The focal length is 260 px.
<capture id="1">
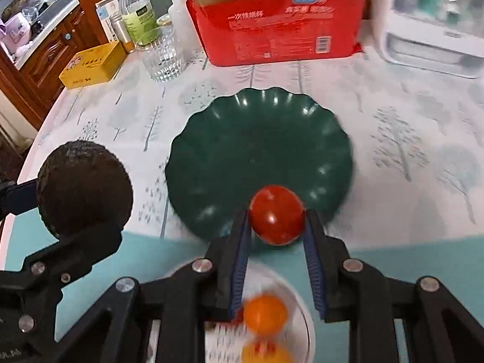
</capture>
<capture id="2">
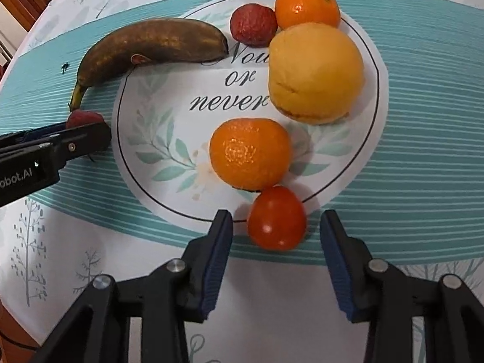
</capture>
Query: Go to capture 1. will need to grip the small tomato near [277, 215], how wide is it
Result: 2.6 cm.
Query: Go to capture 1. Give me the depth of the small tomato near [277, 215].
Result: 11.1 cm.
